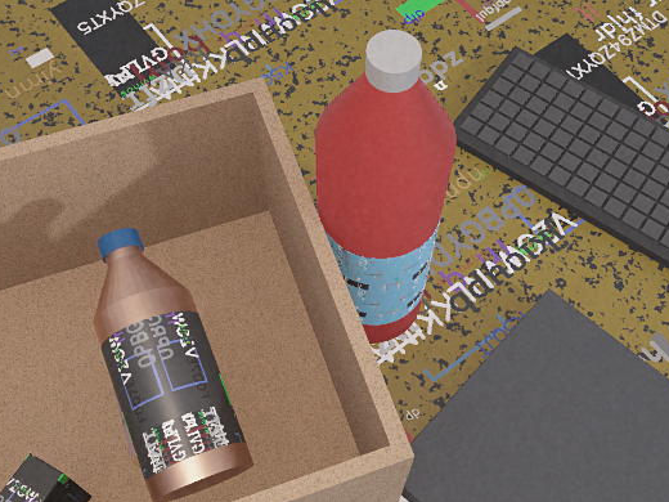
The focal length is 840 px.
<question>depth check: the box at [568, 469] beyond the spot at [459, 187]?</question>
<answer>No.</answer>
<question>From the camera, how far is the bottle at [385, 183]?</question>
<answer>50.1 cm.</answer>
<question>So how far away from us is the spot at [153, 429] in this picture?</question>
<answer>53.4 cm.</answer>
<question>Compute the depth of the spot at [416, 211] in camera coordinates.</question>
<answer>52.9 cm.</answer>
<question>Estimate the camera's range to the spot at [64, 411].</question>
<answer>68.1 cm.</answer>
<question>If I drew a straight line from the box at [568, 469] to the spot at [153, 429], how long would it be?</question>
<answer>31.3 cm.</answer>
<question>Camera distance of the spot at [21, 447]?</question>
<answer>66.7 cm.</answer>
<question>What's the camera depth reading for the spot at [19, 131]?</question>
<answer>81.3 cm.</answer>
